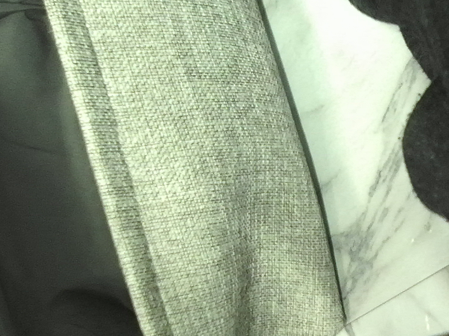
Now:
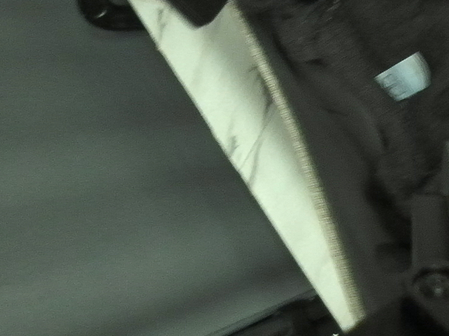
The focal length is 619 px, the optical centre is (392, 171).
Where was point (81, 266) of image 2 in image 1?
out of view
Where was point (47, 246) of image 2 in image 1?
out of view
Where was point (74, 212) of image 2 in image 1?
out of view
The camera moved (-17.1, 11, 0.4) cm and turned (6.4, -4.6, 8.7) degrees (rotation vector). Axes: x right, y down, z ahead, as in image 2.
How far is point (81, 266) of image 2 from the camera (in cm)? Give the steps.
Same point in image 1: out of view, so can't triangulate
Depth by eye ≈ 53.2 cm
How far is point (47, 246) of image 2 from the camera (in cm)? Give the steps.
Same point in image 1: out of view, so can't triangulate
Depth by eye ≈ 53.1 cm
